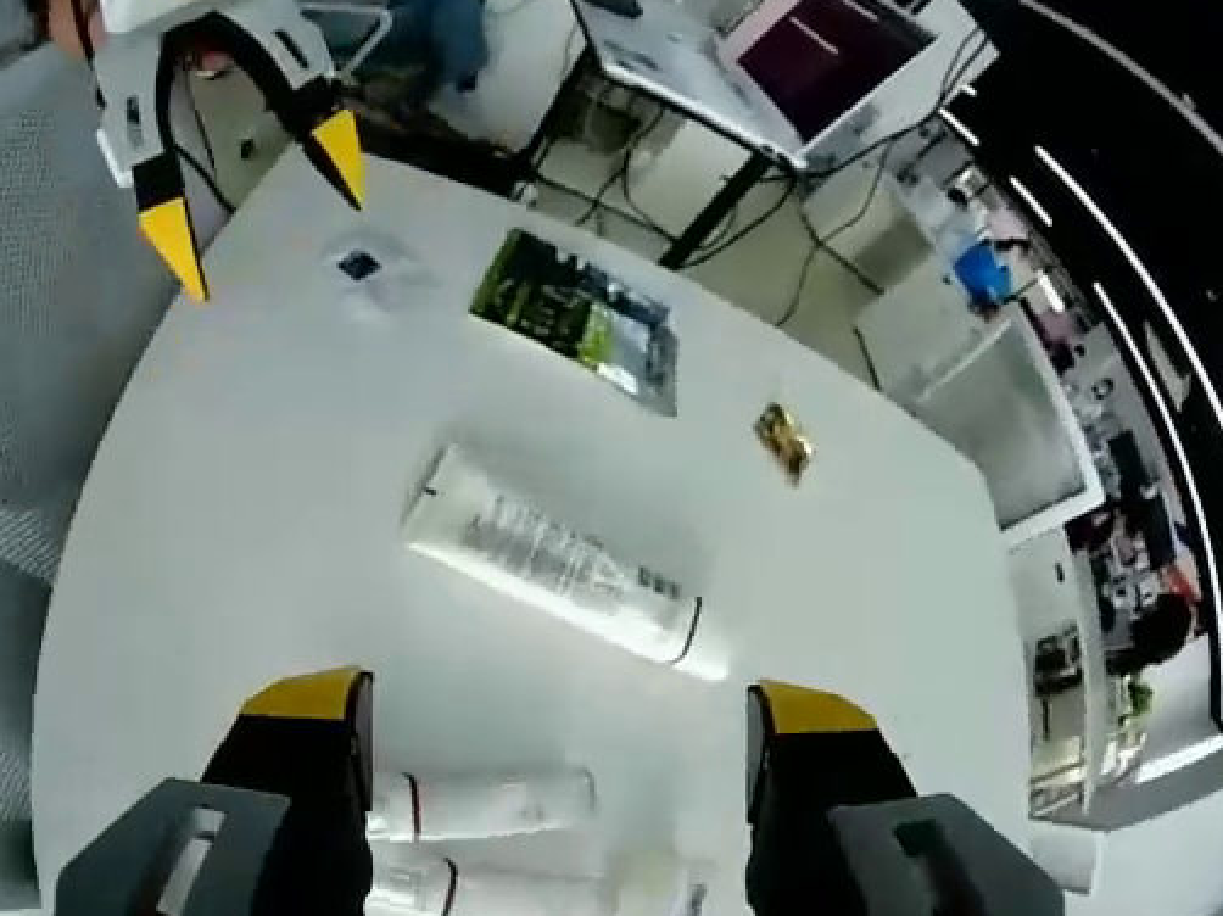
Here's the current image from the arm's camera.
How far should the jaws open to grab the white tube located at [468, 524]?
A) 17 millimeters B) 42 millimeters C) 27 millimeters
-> B) 42 millimeters
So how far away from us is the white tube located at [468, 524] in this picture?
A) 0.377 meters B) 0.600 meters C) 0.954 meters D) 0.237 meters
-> D) 0.237 meters
